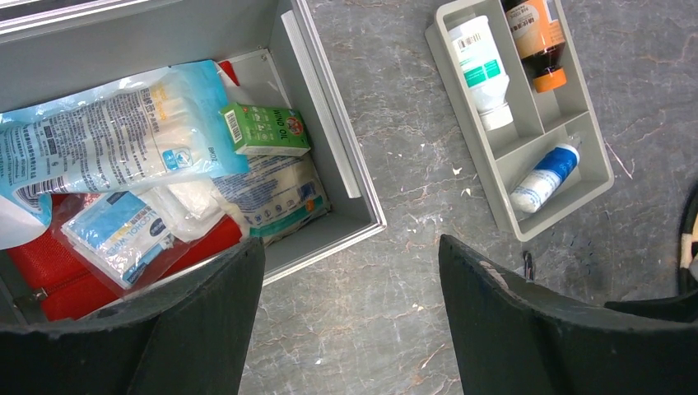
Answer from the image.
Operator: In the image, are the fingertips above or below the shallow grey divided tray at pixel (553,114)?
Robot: below
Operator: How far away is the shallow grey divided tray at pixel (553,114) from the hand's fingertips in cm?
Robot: 35.3 centimeters
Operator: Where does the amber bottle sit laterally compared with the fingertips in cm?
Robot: 19.3 centimeters right
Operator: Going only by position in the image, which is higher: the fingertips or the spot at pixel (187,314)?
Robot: the fingertips
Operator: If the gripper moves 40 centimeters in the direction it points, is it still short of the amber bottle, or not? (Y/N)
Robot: N
